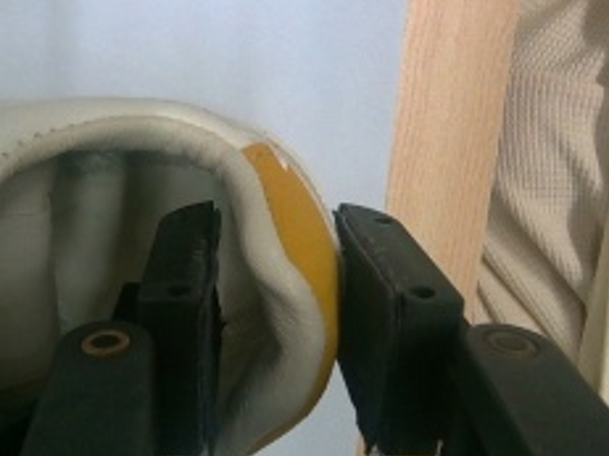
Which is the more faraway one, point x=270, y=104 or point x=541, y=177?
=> Point x=541, y=177
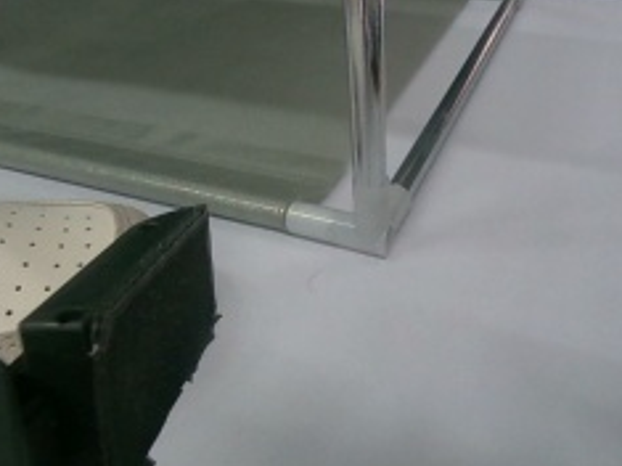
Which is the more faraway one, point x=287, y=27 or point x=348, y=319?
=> Point x=287, y=27
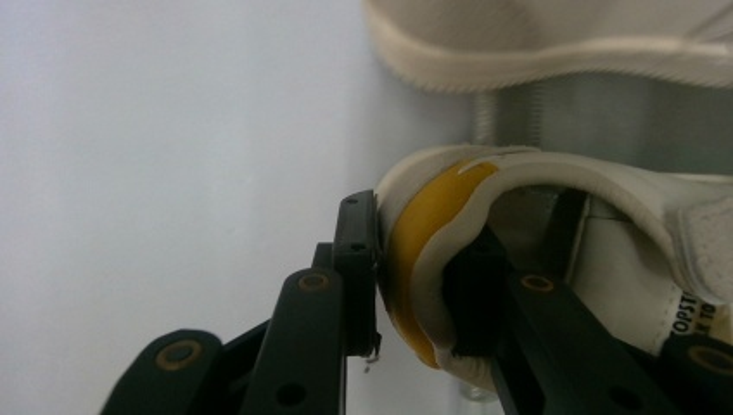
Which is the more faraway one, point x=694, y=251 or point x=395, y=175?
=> Point x=395, y=175
